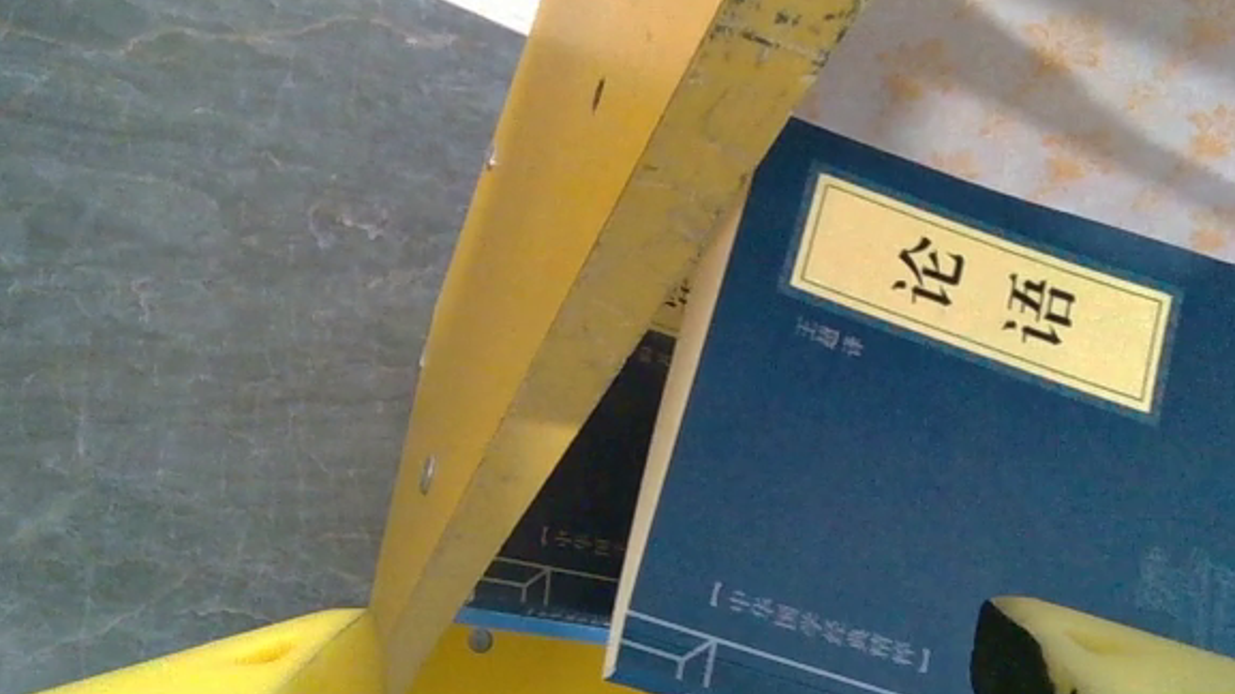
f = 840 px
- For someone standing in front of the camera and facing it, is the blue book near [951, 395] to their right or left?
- left
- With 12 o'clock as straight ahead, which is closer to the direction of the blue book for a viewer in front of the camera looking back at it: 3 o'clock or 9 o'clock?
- 9 o'clock
